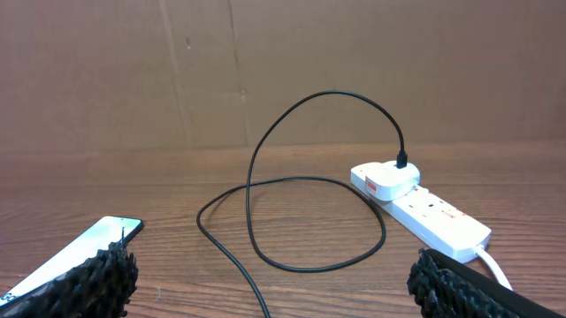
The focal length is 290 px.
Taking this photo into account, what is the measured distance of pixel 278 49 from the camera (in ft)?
1.86

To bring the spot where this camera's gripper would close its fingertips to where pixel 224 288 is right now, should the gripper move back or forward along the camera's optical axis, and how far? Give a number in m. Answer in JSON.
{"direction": "forward", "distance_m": 0.215}

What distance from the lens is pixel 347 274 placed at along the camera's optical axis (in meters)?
0.31

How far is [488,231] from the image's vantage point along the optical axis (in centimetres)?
31.8

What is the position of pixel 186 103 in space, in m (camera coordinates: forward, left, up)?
(0.639, 0.210, 0.121)

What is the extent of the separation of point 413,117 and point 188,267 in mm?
498

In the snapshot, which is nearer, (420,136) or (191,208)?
(191,208)

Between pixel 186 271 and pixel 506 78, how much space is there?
633mm

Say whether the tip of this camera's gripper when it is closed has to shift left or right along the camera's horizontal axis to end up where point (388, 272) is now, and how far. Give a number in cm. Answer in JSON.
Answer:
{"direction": "right", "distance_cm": 11.7}

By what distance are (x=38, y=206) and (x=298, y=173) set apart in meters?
0.46

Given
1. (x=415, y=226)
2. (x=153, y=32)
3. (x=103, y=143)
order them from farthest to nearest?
(x=103, y=143) → (x=153, y=32) → (x=415, y=226)

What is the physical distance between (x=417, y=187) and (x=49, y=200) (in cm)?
61.8

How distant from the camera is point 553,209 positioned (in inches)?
14.70

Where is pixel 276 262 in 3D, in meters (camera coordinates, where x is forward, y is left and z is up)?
(0.333, 0.005, -0.122)

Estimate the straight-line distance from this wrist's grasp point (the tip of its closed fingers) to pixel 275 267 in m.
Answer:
0.25

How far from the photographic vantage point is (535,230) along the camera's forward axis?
1.129 feet

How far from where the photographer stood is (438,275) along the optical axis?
3.32 inches

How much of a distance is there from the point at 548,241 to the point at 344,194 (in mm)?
245

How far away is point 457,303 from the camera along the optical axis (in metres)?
0.08

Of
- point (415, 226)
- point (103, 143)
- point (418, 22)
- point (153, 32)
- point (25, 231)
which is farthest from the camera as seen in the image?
point (103, 143)

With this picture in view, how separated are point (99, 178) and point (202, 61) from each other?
31.8 centimetres

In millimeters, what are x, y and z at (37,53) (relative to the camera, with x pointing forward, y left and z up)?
(637, 545, 235)

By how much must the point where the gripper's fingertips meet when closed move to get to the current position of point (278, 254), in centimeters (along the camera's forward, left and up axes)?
(25.3, 0.3, -8.3)

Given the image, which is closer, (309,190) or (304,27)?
(309,190)

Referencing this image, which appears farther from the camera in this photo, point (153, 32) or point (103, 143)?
point (103, 143)

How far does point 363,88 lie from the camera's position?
574mm

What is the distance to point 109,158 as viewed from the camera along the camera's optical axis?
26.18 inches
